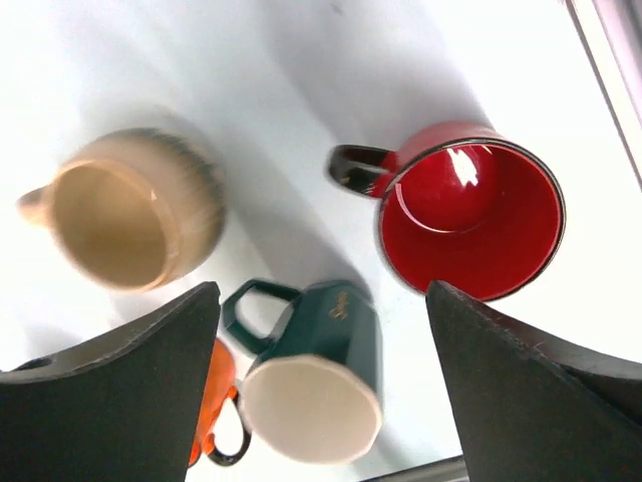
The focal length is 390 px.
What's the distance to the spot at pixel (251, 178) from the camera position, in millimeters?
About 297 mm
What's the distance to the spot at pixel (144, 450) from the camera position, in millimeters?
About 89 mm
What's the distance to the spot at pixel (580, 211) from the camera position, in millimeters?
About 266 mm
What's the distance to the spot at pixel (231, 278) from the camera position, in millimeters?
About 336 mm
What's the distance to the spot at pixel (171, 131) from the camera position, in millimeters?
About 294 mm
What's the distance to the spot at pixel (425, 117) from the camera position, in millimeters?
About 259 mm
